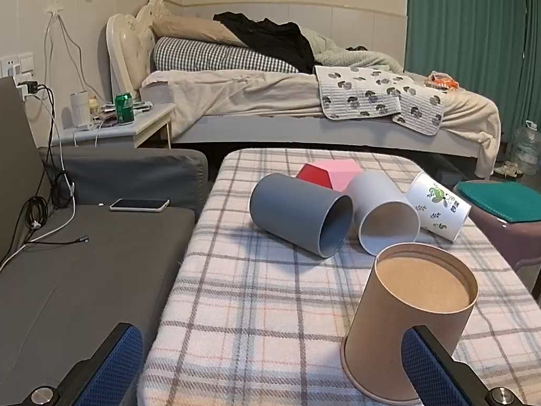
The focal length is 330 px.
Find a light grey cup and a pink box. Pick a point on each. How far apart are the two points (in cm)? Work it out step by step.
Light grey cup: pixel (310, 215), depth ≈ 32.1 cm
Pink box: pixel (334, 175), depth ≈ 41.2 cm
Offset across the image ≈ 7.2 cm
Depth offset = 41.2 - 32.1 = 9.1 cm
Straight-line distance = √(offset across the image² + depth offset²) = √(7.2² + 9.1²) = 11.6 cm
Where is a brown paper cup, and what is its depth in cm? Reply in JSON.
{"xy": [416, 283], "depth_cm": 19.2}
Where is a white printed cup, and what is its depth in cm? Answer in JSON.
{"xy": [443, 213], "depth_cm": 36.1}
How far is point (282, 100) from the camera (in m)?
1.481
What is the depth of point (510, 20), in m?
2.207
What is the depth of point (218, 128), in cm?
151.7
